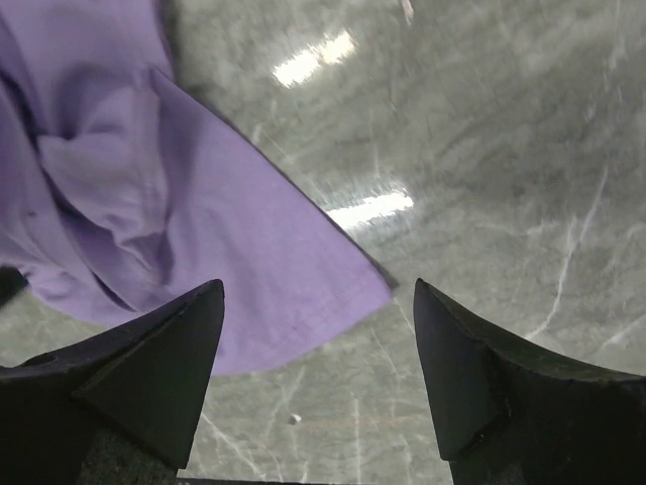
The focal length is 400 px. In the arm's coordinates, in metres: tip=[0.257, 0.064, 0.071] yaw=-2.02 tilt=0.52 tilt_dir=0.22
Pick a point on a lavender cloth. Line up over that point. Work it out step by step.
Lavender cloth: at (135, 199)
Going straight down, the gripper lands at: (362, 224)
Offset right in the image ~ -0.106 m
Offset up in the image ~ 0.014 m
Image right, in the arm's axes = (cos(yaw), sin(yaw)) = (cos(-2.02), sin(-2.02)) = (-0.434, -0.901)
Image up, in the arm's axes = (-sin(yaw), cos(yaw)) = (0.901, -0.434)
Move = offset right * image right + offset up * image up = -0.106 * (-0.434, -0.901) + 0.014 * (0.901, -0.434) = (0.059, 0.089) m
Target = tip + move = (0.257, 0.064) + (0.059, 0.089) = (0.316, 0.153) m
Length of the move = sqrt(0.059**2 + 0.089**2) = 0.107 m
Lined up to begin with (within 0.02 m)? 0.107 >= 0.02, so no
